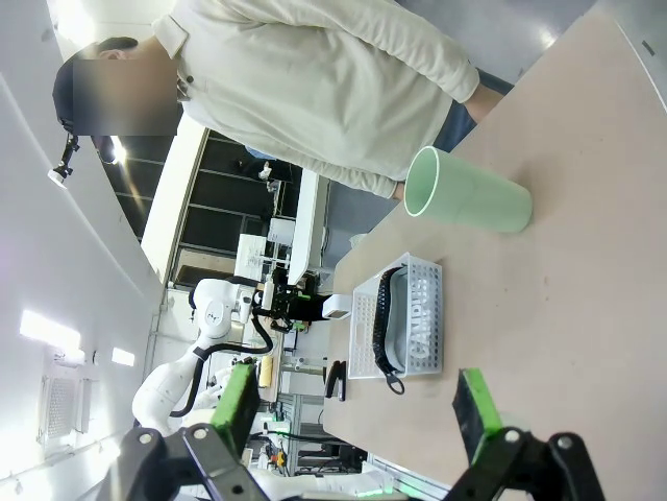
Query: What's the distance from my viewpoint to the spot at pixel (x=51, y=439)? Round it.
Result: 2.03 metres from the camera.
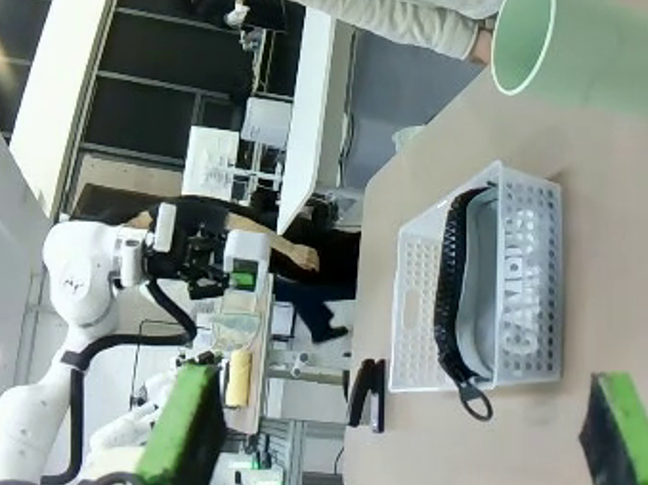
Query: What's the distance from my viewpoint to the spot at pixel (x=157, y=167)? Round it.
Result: 6.14 metres from the camera.
